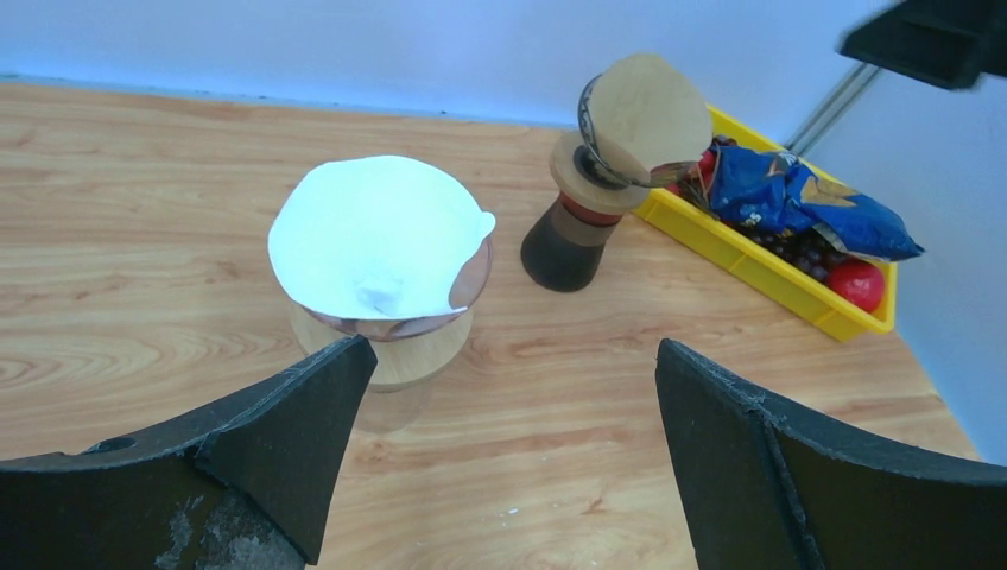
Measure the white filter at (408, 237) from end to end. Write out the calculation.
Real span ≈ 10.9 cm
Edge pixels: (268, 237), (485, 237)
Span in pixels = 485 − 268 = 217 px
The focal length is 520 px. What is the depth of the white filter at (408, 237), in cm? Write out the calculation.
Distance = focal length × real span / span in pixels = 520 × 10.9 / 217 = 26.1 cm
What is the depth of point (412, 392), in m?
0.462
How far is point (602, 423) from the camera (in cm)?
49.6
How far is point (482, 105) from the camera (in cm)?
71.3
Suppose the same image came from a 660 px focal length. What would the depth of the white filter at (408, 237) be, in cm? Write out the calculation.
Distance = focal length × real span / span in pixels = 660 × 10.9 / 217 = 33.2 cm
